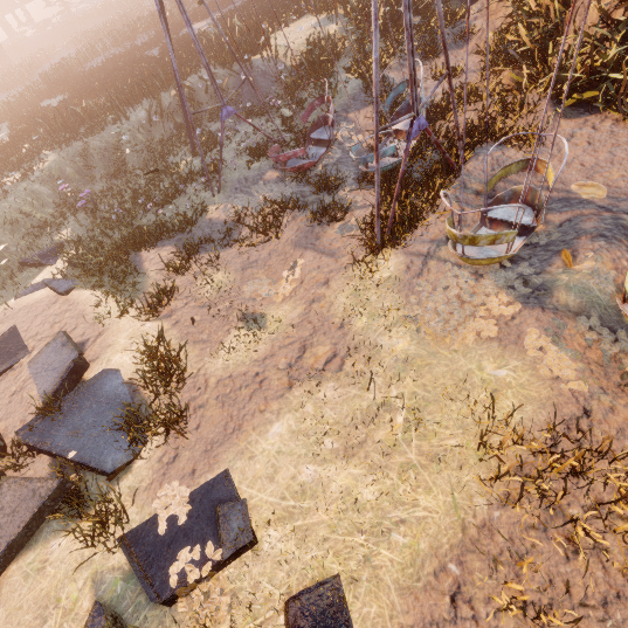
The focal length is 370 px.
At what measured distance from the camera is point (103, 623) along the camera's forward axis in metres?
4.16

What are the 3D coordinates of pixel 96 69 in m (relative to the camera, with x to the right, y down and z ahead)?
(-15.35, -17.17, 27.06)

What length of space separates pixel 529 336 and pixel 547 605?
3.24 metres

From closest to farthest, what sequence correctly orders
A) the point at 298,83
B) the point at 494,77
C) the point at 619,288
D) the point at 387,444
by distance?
the point at 387,444 < the point at 619,288 < the point at 494,77 < the point at 298,83

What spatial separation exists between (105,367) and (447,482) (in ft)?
21.6

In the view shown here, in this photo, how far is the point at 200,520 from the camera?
15.6 feet

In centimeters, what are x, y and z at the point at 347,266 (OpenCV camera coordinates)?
(65, -91, 729)

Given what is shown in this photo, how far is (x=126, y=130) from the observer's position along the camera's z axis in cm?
1497

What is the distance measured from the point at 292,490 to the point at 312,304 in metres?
3.28

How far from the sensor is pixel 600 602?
330 centimetres

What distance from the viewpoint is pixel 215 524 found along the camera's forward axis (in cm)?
466

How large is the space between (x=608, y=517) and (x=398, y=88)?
9156 mm

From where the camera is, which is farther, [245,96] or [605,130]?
[245,96]

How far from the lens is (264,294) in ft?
25.8

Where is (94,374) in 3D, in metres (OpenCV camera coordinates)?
(-4.40, 1.23, 7.38)

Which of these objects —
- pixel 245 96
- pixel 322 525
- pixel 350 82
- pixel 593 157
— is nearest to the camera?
pixel 322 525

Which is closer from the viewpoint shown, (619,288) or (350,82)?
(619,288)

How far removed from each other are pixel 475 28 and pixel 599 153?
344 inches

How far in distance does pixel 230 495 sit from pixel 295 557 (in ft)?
3.89

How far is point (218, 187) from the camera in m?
11.0

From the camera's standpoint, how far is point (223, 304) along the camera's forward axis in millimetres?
7875

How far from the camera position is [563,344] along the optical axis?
16.8 ft

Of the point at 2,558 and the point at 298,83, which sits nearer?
the point at 2,558
